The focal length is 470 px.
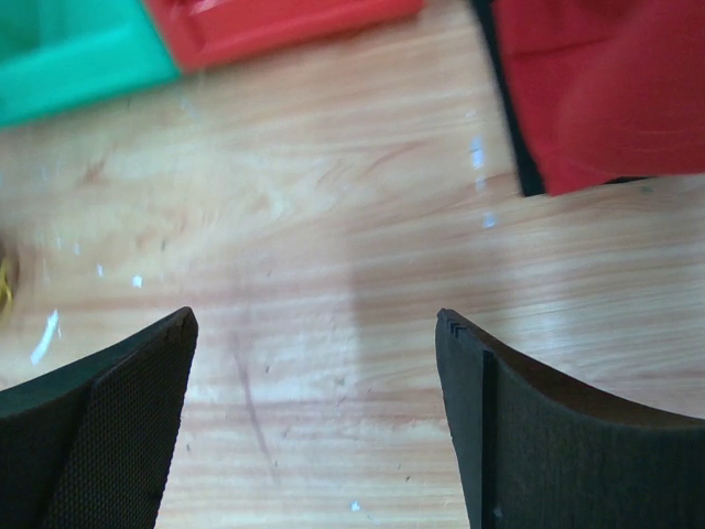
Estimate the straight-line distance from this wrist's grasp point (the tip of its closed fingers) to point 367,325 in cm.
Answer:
8.0

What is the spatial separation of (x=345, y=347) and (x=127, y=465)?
0.138 metres

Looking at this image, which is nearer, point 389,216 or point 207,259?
point 389,216

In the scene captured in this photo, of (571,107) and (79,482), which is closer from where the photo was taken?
(79,482)

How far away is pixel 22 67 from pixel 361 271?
0.197 metres

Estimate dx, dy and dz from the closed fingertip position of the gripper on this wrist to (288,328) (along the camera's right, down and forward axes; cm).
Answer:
(-2.1, 1.3, 8.7)

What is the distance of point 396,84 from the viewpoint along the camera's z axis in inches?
9.02

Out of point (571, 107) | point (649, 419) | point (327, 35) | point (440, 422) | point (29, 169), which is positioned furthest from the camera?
point (29, 169)

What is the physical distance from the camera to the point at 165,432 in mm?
120

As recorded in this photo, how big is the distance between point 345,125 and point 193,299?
0.393ft

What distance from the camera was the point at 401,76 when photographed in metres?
0.229

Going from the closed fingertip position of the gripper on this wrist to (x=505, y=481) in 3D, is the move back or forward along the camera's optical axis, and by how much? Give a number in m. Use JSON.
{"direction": "back", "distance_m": 0.058}

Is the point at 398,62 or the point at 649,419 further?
the point at 398,62

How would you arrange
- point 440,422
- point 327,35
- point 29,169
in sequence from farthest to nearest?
1. point 29,169
2. point 327,35
3. point 440,422

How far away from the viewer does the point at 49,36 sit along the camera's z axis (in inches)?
10.87

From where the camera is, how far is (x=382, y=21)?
0.231 meters

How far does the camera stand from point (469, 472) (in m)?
0.114

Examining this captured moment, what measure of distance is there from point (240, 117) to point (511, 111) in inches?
5.32

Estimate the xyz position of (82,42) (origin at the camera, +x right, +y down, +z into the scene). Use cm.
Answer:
(-12.9, -10.6, 21.8)

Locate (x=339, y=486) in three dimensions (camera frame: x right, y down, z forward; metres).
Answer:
(-0.006, 0.106, 0.226)

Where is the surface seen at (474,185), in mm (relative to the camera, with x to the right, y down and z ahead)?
(56, -36, 218)

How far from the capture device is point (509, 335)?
21.2 centimetres

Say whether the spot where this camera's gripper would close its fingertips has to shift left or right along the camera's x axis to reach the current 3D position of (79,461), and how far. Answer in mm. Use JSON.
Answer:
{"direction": "left", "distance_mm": 36}

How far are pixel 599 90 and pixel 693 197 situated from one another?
61mm

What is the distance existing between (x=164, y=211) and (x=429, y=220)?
0.143 m

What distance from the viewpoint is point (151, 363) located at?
110mm

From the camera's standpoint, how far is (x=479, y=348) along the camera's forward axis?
109 millimetres
